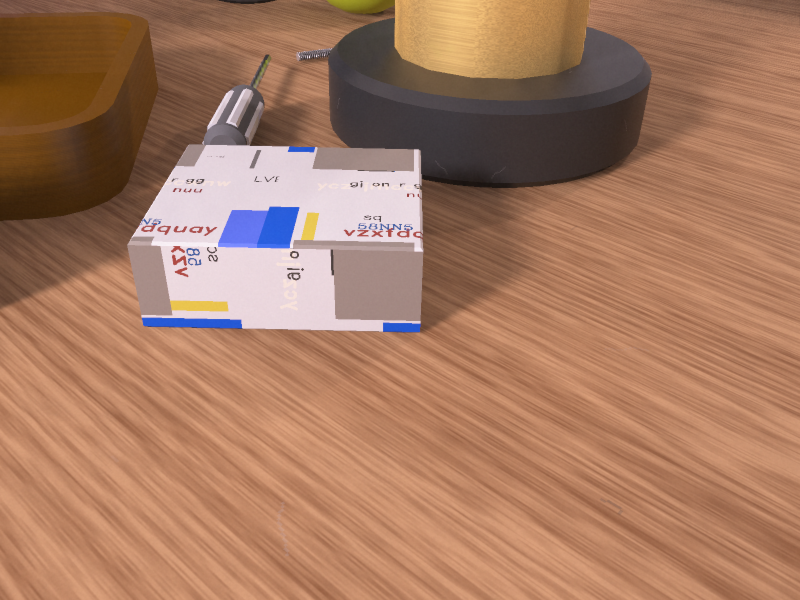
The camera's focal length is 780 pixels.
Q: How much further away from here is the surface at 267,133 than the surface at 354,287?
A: Close to 5.2 inches.
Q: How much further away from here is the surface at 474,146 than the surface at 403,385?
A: Close to 3.4 inches.
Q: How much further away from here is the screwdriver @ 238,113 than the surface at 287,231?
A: Close to 4.1 inches.
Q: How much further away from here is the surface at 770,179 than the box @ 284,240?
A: Close to 4.2 inches.
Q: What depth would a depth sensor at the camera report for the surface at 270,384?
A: I'd say 8.0 inches.
